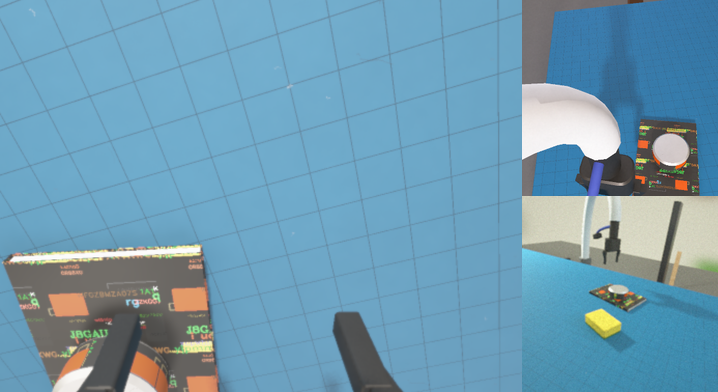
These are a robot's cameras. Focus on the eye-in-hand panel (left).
how far should the hand go to the side and up or down to be in front of the can
a: right by 7 centimetres and down by 13 centimetres b: left by 7 centimetres and up by 13 centimetres c: right by 7 centimetres and up by 13 centimetres d: left by 7 centimetres and down by 13 centimetres
d

How long is a straight line from the fingertips to the book?
a: 9 centimetres b: 14 centimetres
b

In gripper-forward terms, how far away is the can from the tips?
a: 1 centimetre b: 3 centimetres c: 2 centimetres d: 6 centimetres
d

